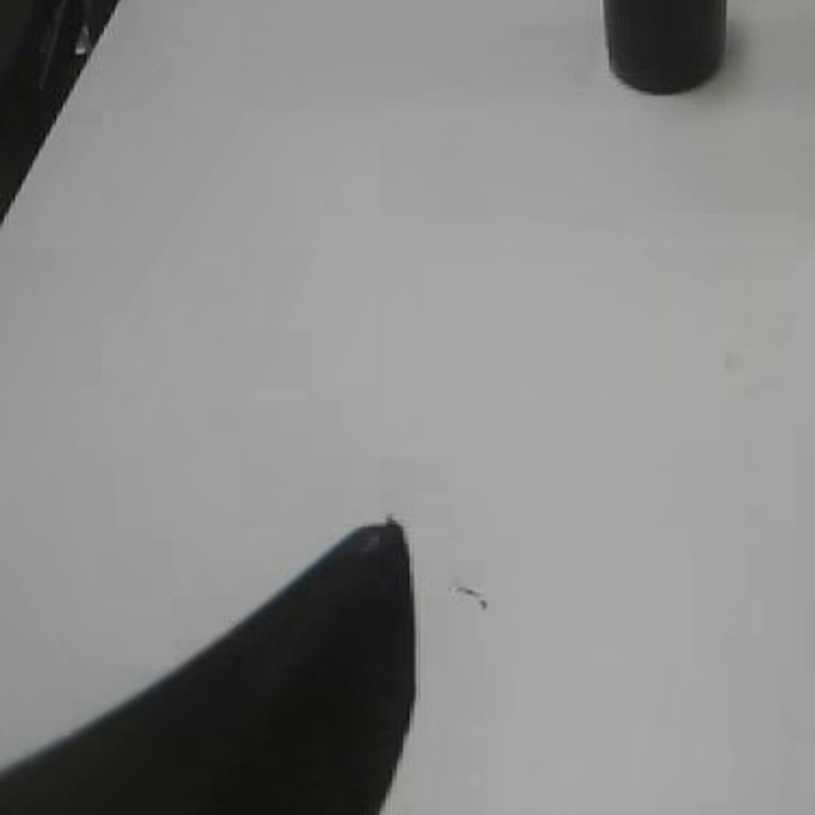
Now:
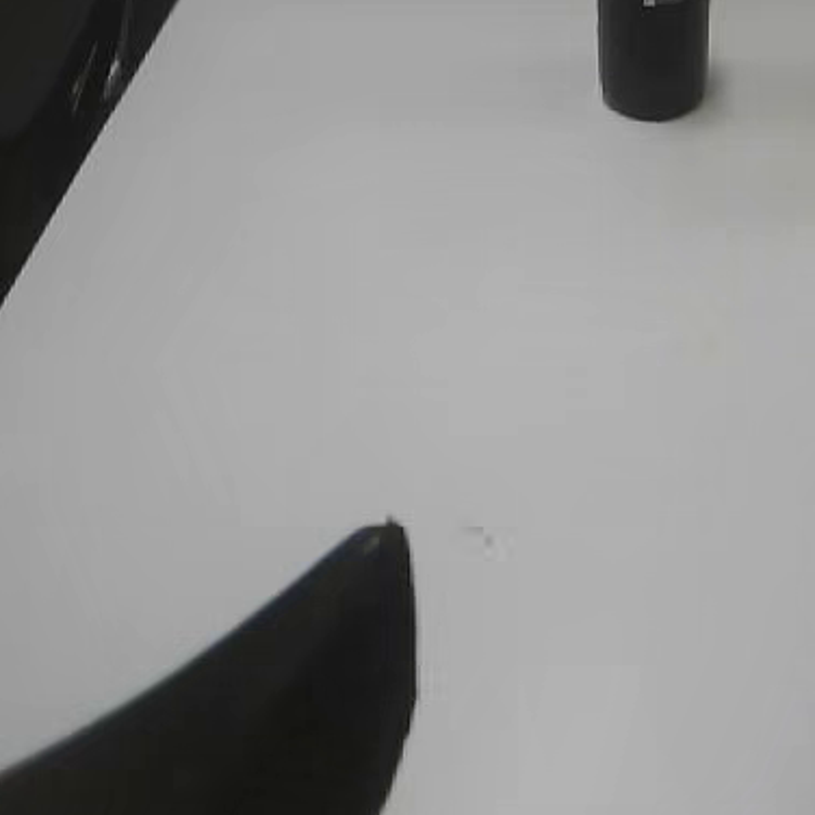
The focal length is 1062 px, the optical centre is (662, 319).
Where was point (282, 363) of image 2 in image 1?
[255, 379]
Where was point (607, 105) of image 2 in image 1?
[615, 75]
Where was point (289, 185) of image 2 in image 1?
[264, 170]
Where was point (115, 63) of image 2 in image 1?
[84, 21]
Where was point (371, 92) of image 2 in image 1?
[355, 59]
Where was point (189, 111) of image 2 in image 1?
[155, 84]
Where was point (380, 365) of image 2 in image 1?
[362, 381]
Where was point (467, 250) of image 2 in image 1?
[459, 245]
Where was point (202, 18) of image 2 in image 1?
out of view
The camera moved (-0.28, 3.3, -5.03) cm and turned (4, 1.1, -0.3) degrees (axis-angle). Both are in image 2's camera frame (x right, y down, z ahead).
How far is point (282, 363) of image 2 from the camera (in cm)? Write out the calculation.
In image 1: (255, 379)
Lens distortion: small
Without the rotation = (255, 379) rotated by (-4, -1.1, 0.3) degrees = (228, 452)
Disparity in y = 452 - 363 = 89 px
Pixels from centre = 452 - 319 = 133 px
Depth = (focal length · move down - pixels from centre · move ahead) / disparity = (1062 · 3.3 - 133 · (-5.03)) / 89 = (3504.6 - (-668.99)) / 89 = 4173.59 / 89 = 46.9 cm
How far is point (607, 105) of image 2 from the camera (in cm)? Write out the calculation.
In image 1: (615, 75)
Lens distortion: small
Without the rotation = (615, 75) rotated by (-4, -1.1, 0.3) degrees = (596, 151)
Disparity in y = 151 - 105 = 46 px
Pixels from centre = 151 - 319 = -168 px
Depth = (focal length · move down - pixels from centre · move ahead) / disparity = (1062 · 3.3 - (-168) · (-5.03)) / 46 = (3504.6 - 845.04) / 46 = 2659.56 / 46 = 57.8 cm
